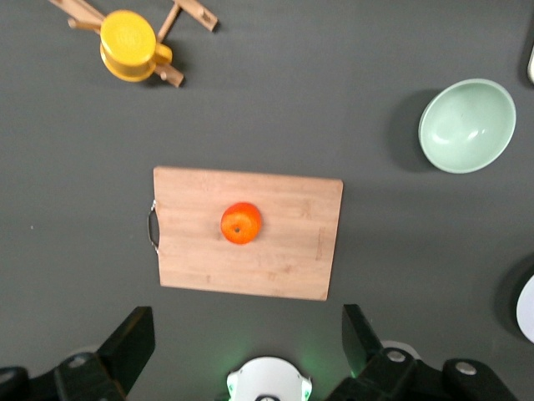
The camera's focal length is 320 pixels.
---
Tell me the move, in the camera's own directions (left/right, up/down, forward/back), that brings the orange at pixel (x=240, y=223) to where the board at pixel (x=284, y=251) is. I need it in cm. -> Right: 7.3 centimetres, then down: 5.5 centimetres, then forward: 7.5 centimetres.
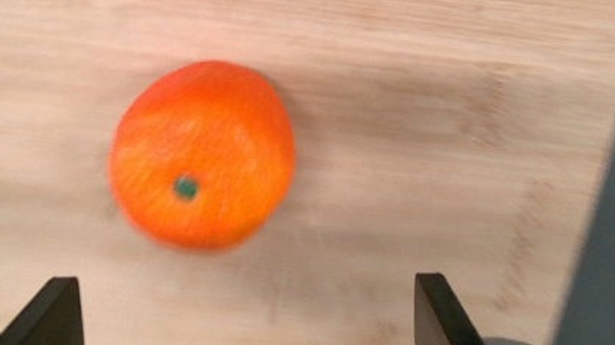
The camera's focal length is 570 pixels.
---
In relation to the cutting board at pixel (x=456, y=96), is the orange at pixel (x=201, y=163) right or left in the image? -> Left.
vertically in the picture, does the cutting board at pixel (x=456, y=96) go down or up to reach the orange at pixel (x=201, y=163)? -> Down.
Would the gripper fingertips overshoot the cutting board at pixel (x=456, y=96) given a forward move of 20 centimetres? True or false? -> True.
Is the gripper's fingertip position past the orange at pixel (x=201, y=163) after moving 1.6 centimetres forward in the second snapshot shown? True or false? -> False.
